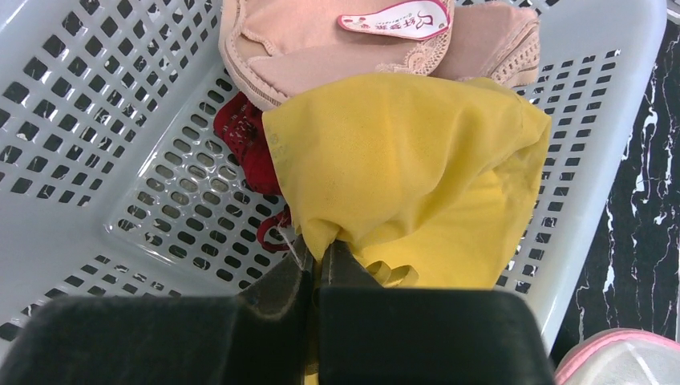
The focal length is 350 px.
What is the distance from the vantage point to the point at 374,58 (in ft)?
0.596

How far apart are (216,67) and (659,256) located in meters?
0.475

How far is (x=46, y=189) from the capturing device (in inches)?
6.01

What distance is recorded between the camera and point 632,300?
0.356 m

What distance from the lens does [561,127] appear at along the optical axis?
0.737 feet

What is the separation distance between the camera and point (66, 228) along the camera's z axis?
171 millimetres

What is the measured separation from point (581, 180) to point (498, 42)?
0.306 ft

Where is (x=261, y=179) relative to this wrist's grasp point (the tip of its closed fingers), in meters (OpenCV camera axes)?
(-0.038, -0.027, 0.051)

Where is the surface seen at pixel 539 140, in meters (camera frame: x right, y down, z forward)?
(0.085, -0.024, 0.148)

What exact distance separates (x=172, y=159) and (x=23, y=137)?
8.4 cm

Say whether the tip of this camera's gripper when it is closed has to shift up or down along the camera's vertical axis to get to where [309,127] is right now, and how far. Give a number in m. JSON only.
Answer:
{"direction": "up", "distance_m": 0.042}

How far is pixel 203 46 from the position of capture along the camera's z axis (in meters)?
0.207

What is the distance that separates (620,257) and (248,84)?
1.305ft

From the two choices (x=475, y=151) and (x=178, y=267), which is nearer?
(x=475, y=151)

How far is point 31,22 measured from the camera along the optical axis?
0.369 feet

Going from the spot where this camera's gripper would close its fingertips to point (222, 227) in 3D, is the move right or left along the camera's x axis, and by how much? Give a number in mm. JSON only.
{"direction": "left", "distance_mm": 67}

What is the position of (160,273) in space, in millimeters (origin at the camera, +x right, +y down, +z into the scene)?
(-104, 45, 200)

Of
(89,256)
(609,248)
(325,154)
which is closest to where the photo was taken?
(325,154)

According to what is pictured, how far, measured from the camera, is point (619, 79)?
21.2 cm

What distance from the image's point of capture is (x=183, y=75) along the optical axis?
0.203 metres

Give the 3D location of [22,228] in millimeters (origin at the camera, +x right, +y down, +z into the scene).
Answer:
(-134, 14, 145)

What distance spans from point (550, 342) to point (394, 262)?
3.98 inches

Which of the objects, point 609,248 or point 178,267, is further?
point 609,248

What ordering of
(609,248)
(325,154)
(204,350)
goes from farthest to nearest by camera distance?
(609,248)
(325,154)
(204,350)

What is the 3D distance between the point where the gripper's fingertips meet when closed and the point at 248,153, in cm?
8.0

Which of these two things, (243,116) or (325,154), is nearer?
(325,154)

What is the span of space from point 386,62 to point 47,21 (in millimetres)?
138
